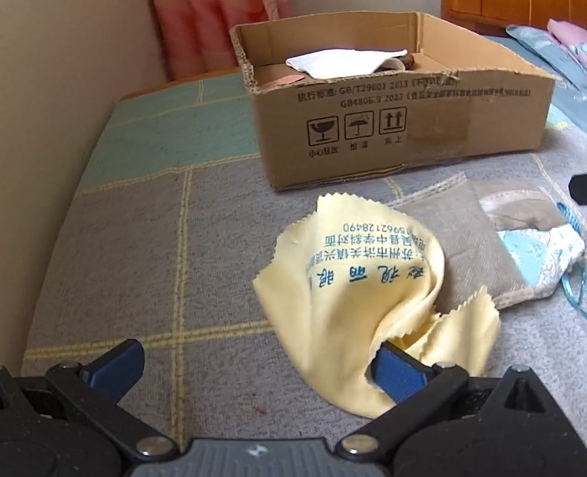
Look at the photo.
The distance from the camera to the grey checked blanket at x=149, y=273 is 20.2 centimetres.
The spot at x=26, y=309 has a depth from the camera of 19.2 centimetres.
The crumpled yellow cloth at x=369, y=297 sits 14.5 centimetres from the camera.
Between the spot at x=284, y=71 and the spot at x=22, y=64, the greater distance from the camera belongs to the spot at x=284, y=71.
